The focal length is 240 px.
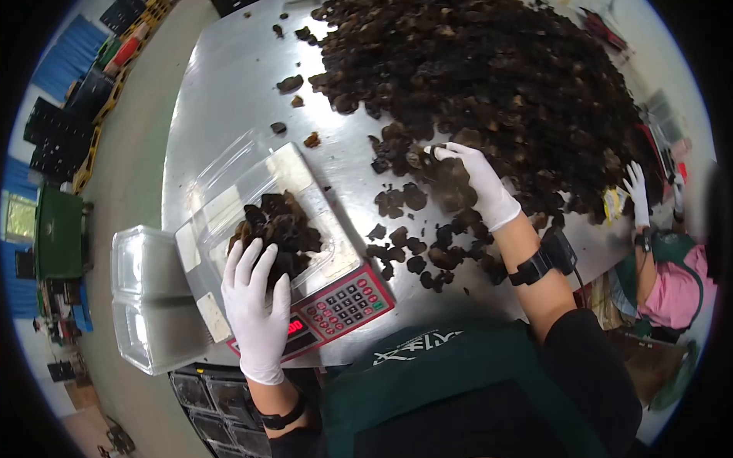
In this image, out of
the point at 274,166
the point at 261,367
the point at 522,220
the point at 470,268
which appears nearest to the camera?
the point at 261,367

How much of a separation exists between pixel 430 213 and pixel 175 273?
48.5cm

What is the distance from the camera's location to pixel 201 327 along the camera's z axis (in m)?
0.362

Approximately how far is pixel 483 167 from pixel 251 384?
44.3cm

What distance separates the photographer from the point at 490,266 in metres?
0.396

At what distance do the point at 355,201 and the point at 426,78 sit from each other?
0.982 feet

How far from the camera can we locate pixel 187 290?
328 mm

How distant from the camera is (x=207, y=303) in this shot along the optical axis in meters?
0.320

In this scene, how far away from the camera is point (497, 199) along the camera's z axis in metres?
0.291

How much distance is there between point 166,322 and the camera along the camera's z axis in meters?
0.275

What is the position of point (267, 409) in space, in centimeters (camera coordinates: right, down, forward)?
(-14.1, 26.3, 24.6)

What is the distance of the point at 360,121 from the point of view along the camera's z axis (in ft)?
1.481

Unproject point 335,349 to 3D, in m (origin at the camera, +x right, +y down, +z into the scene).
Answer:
(-0.058, 0.229, 0.405)

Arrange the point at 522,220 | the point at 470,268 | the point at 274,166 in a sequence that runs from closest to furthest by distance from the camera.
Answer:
the point at 522,220 → the point at 274,166 → the point at 470,268

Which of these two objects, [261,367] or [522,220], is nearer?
[261,367]

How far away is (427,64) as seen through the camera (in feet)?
1.261

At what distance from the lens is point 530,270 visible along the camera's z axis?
0.899 ft

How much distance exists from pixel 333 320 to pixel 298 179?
224mm

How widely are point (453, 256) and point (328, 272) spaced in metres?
0.212

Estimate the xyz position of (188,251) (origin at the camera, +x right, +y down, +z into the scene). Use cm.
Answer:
(-31.7, 4.2, 33.4)

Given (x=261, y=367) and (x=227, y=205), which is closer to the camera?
(x=261, y=367)

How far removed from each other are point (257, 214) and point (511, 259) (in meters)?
0.364

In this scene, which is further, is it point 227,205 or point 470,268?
point 470,268
